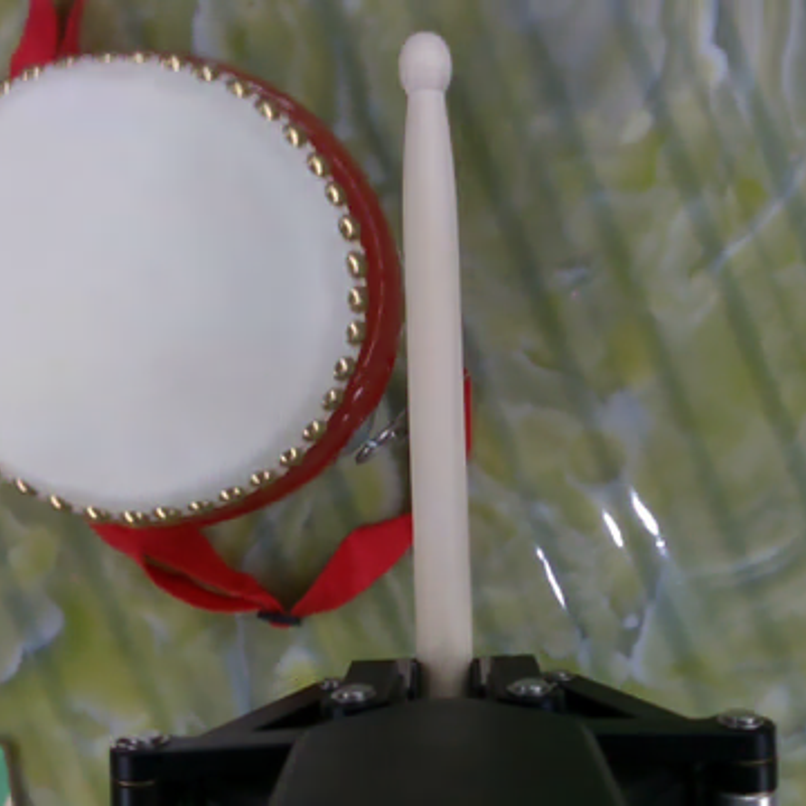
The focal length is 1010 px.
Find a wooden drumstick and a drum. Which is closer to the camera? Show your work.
Wooden drumstick: at (437, 603), depth: about 17.1 cm
Drum: at (151, 280), depth: about 34.9 cm
Comparison: 17.1 < 34.9
Closer to the camera: wooden drumstick
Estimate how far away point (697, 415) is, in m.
0.47
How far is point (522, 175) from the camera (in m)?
0.46
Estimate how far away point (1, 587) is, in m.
0.48
